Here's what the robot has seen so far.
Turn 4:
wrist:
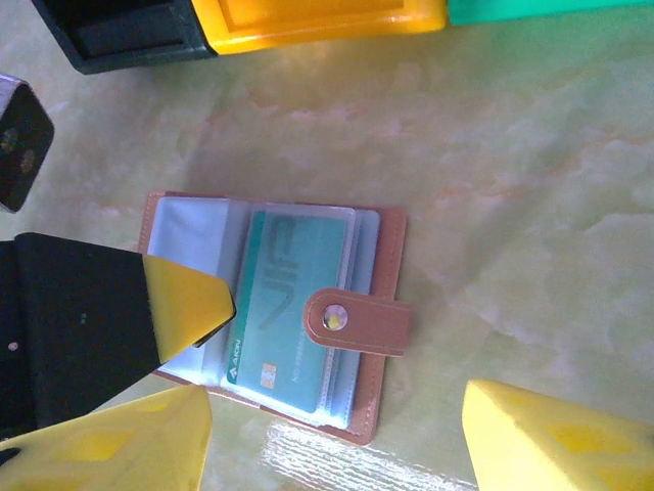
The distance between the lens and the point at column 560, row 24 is 164 millimetres.
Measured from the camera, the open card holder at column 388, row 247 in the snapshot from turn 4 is 178 millimetres away.
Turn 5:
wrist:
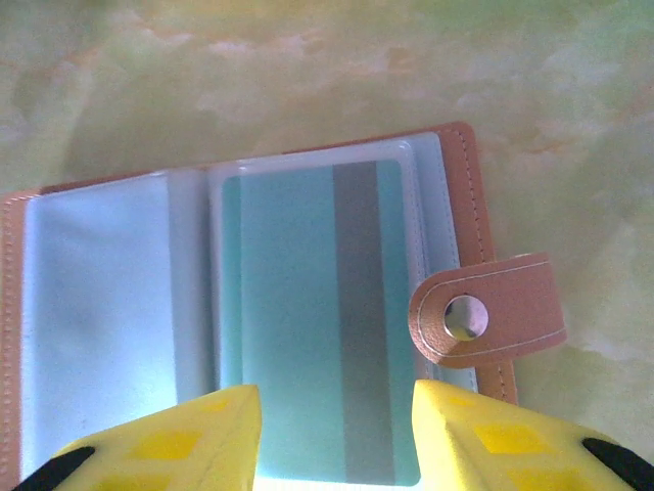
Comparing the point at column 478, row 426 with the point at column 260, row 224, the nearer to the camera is the point at column 478, row 426.
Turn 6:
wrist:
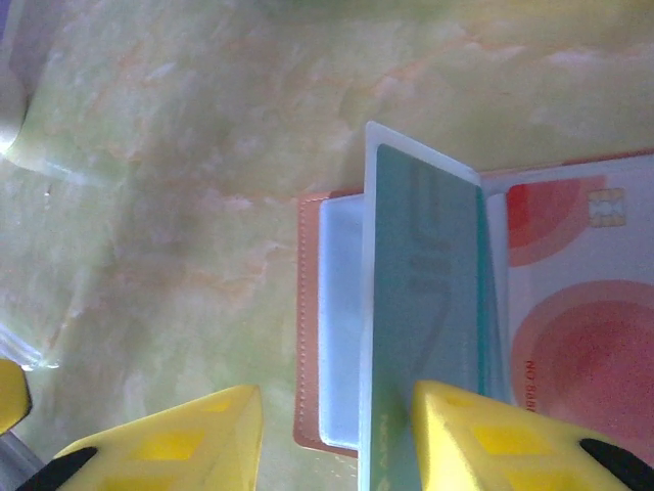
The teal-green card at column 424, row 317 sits 101 millimetres from the camera.
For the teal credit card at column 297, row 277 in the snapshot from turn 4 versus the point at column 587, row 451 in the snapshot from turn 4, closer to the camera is the point at column 587, row 451 in the snapshot from turn 4.
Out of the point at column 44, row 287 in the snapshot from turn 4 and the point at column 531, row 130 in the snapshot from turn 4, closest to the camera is the point at column 44, row 287 in the snapshot from turn 4.
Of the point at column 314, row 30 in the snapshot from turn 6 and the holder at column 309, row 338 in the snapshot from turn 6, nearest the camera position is the holder at column 309, row 338 in the snapshot from turn 6.
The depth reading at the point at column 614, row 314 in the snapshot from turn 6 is 111 millimetres.
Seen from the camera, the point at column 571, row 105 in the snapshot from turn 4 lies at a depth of 157 millimetres.
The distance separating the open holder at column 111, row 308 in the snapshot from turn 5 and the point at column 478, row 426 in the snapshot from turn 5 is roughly 107 millimetres.
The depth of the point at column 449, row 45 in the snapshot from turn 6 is 158 millimetres.
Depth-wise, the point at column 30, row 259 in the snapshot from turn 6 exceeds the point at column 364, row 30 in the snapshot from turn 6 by 133 millimetres.
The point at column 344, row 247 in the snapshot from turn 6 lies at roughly 157 millimetres from the camera.
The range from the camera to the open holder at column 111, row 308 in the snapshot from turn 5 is 121 millimetres.
